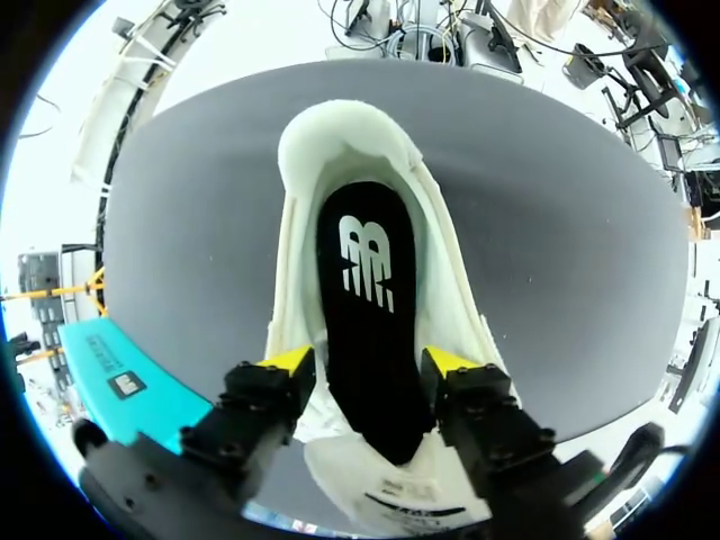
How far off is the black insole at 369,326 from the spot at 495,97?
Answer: roughly 23.3 centimetres
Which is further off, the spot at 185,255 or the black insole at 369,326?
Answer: the spot at 185,255
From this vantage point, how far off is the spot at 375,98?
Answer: roughly 17.5 centimetres
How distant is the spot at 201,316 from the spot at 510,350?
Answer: roughly 30.7 centimetres
